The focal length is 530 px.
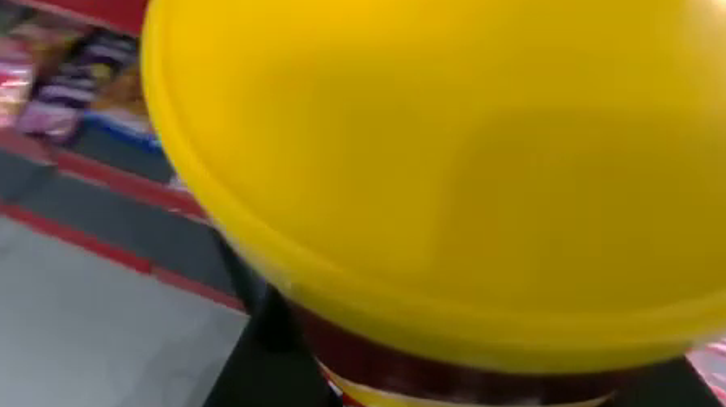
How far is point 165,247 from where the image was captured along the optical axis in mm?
1238

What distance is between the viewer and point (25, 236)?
1.385 metres

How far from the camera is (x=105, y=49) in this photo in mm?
965

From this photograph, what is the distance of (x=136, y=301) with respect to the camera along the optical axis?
1269 millimetres

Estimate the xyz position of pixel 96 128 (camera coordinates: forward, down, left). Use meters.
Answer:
(0.891, -0.121, 0.429)

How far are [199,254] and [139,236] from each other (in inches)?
6.24

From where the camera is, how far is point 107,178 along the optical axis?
87.4 centimetres

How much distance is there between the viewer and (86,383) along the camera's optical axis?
1216 millimetres

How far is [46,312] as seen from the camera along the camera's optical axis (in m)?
1.302

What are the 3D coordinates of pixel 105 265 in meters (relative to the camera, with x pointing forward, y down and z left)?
(1.318, 0.151, 0.614)

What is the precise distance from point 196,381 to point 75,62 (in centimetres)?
68.5

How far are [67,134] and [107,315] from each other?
0.542 m

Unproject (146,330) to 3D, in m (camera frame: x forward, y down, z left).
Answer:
(1.238, 0.289, 0.489)

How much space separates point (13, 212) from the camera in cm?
133.9

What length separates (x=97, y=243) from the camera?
1271 mm

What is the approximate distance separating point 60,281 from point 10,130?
531 mm
